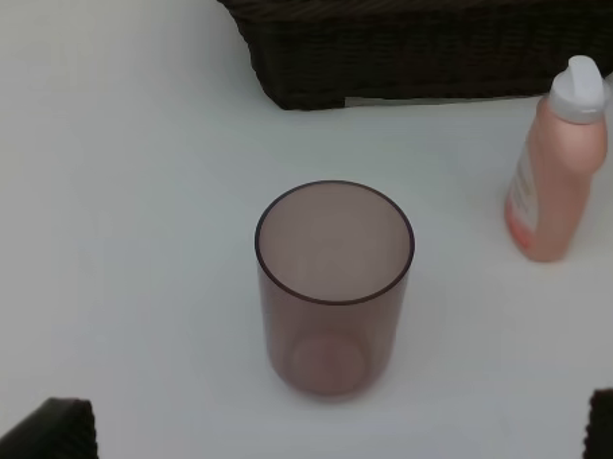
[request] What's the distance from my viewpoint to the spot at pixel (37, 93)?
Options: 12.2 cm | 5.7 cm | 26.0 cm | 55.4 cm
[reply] 55.4 cm
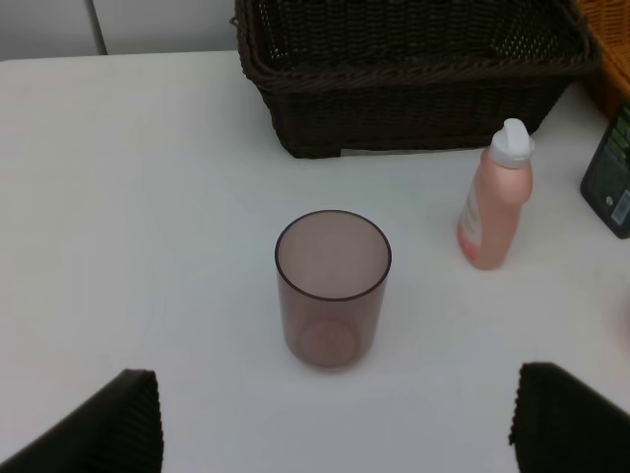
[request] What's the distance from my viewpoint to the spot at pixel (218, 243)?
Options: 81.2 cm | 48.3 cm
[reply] 48.3 cm
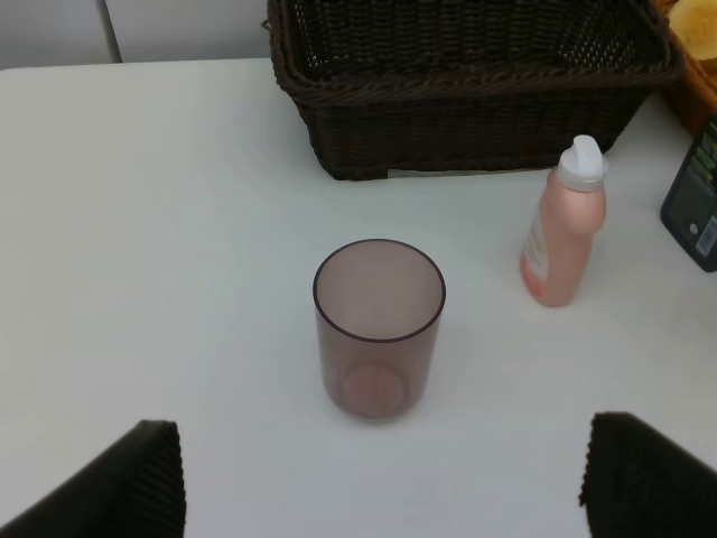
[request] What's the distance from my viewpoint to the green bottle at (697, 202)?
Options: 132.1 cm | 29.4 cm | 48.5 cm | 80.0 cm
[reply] 48.5 cm
